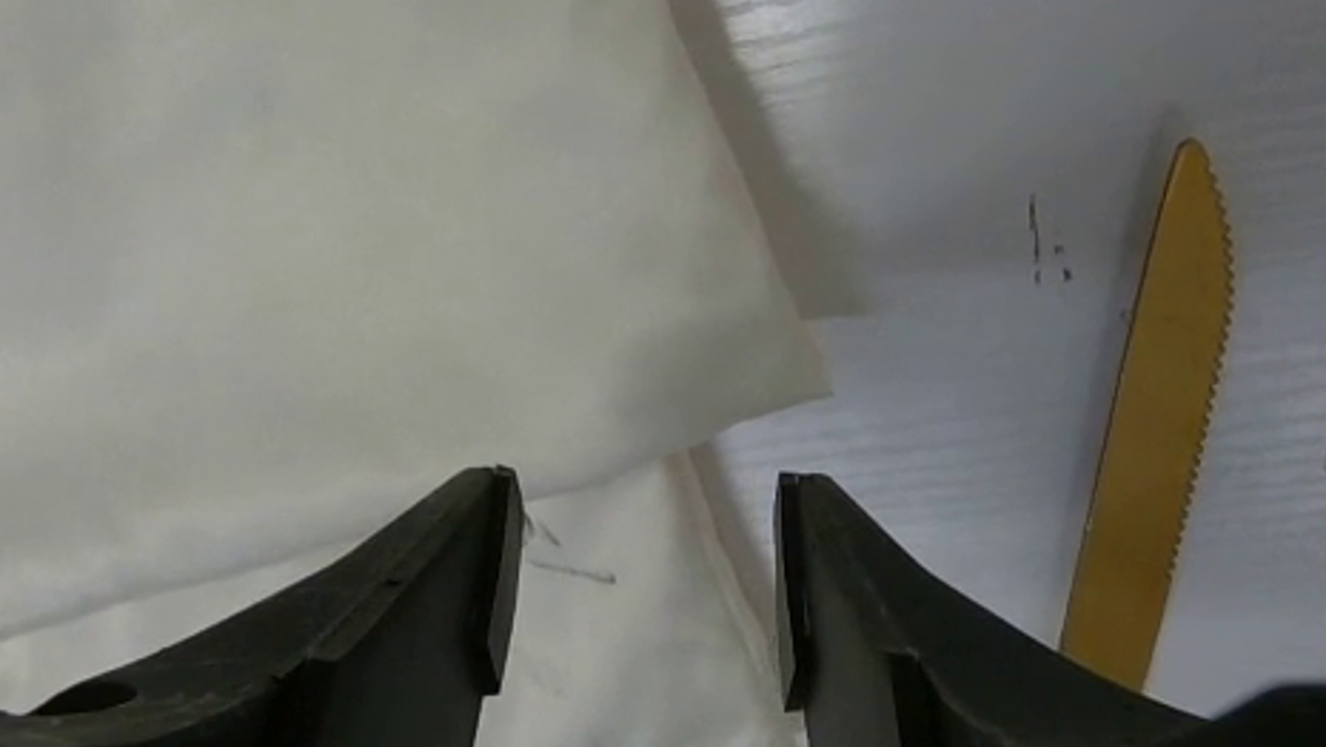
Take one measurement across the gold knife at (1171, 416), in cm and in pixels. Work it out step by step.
Physical size ≈ 1.4 cm
Opposite edges: (1112, 403), (1207, 424)
Apparent size = sqrt((1207 - 1112)^2 + (424 - 403)^2) = 97 px
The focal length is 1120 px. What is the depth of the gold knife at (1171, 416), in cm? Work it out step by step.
Distance = focal length * physical size / apparent size = 1120 * 1.4 / 97 = 16.2 cm
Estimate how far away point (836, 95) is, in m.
0.167
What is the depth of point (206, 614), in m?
0.249
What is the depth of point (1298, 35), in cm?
14.6
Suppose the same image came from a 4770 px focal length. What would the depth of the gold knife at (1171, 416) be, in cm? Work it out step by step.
Distance = focal length * physical size / apparent size = 4770 * 1.4 / 97 = 68.8 cm
